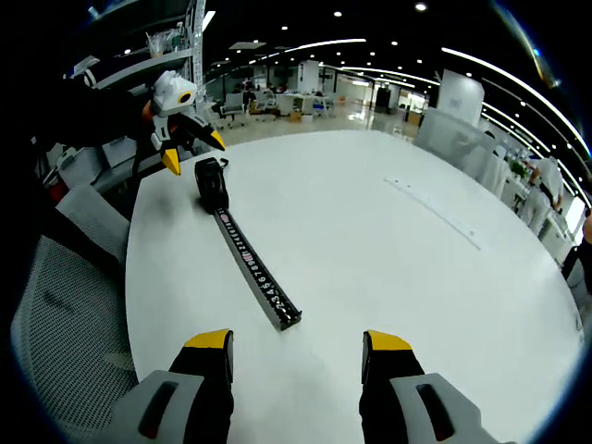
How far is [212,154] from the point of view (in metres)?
0.554

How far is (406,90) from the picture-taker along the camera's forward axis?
384.8 centimetres

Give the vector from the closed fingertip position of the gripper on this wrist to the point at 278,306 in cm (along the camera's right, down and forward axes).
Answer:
(-2.5, 1.1, 6.7)

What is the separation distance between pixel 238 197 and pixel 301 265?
187 mm

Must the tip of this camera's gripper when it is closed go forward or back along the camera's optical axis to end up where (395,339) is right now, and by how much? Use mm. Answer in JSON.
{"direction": "back", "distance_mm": 40}

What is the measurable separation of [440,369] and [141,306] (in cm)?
36.7

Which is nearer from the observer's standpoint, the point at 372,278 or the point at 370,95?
the point at 372,278

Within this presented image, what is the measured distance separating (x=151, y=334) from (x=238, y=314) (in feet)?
0.373

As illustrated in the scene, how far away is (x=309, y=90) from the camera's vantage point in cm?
439.3

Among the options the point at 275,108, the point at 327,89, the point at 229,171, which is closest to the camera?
the point at 229,171

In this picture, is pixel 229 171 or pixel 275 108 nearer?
pixel 229 171

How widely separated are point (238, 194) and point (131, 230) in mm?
229

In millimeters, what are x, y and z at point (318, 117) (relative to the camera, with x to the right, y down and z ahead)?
(463, -2824, 4068)

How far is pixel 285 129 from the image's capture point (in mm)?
3269

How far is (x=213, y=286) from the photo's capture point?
21.2 cm

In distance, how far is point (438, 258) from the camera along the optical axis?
0.255 metres

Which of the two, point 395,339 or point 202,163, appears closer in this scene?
point 395,339

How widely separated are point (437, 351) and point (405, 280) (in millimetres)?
106

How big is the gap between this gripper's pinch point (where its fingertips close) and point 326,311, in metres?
0.079

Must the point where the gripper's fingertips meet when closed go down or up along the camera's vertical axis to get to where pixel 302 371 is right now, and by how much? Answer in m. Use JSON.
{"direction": "down", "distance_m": 0.065}

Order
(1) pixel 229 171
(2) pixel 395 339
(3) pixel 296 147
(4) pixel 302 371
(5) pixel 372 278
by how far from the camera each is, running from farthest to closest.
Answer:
(3) pixel 296 147 > (1) pixel 229 171 > (5) pixel 372 278 > (4) pixel 302 371 > (2) pixel 395 339

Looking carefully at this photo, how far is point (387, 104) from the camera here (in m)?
4.542

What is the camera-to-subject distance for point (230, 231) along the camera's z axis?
0.271 metres

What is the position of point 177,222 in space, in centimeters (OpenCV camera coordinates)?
(-21.1, -2.3, 29.1)

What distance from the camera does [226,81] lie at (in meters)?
3.788

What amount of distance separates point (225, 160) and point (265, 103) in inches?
182.17

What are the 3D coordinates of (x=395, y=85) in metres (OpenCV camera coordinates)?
(2.865, -4.484, 4.023)
